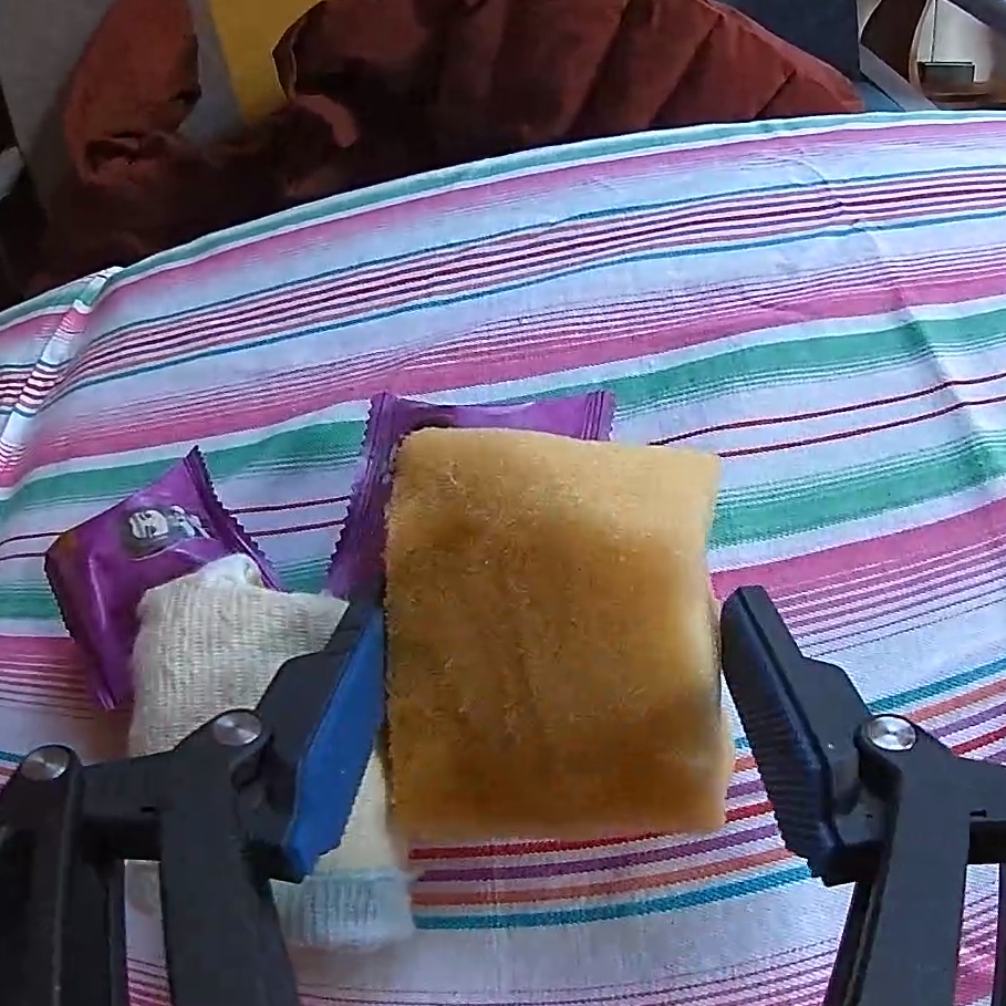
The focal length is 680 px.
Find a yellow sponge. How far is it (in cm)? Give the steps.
Pixel: (547, 581)
Opposite edges: (388, 637), (715, 626)
Span in pixels = sqrt((715 - 388)^2 + (637 - 626)^2) = 327 px
Actual span: about 5.2 cm
Depth = focal length * actual span / span in pixels = 680 * 5.2 / 327 = 10.8 cm
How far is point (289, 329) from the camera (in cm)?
22.4
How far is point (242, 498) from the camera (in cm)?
18.0
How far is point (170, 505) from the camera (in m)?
0.15
